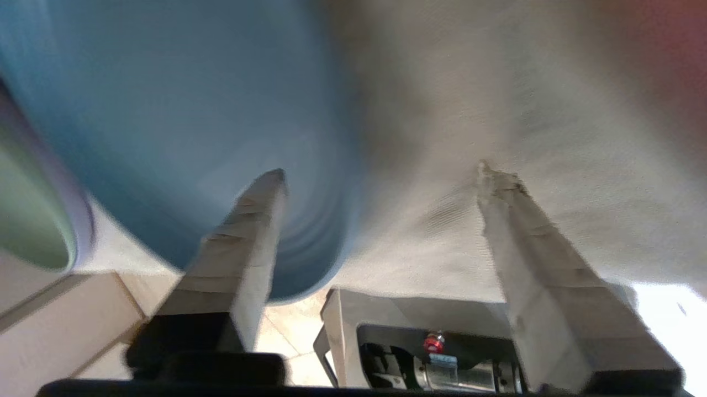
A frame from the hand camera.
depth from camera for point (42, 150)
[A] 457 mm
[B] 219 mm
[B]
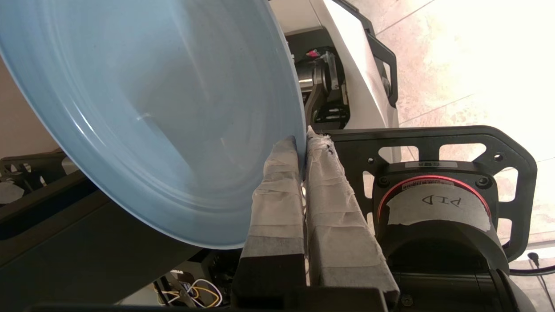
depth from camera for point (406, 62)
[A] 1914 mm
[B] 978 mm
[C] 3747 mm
[B]
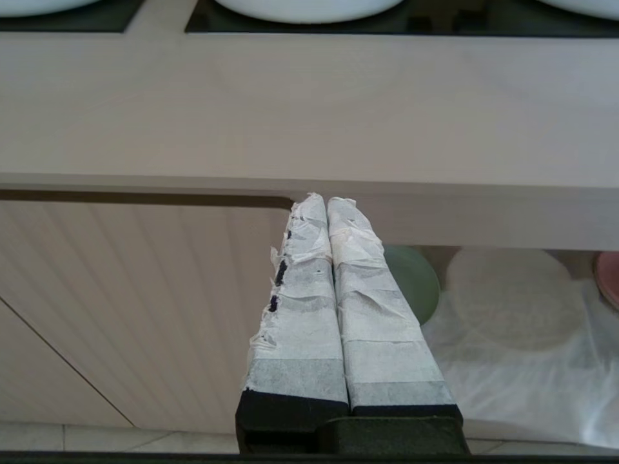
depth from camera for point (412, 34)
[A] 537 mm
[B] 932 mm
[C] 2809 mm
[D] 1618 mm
[A]
